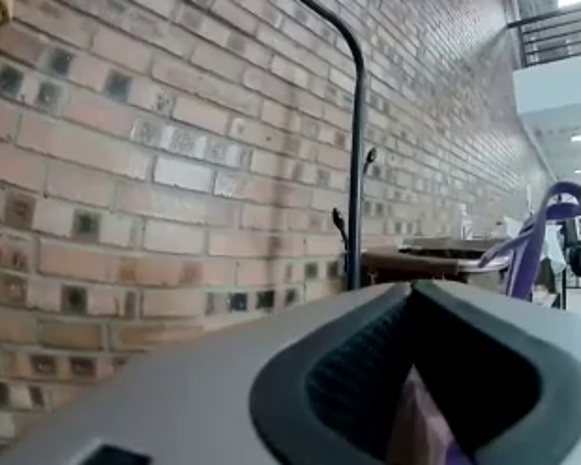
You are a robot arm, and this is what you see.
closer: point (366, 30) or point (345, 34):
point (345, 34)
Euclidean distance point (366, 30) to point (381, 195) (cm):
62.3
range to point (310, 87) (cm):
73.7
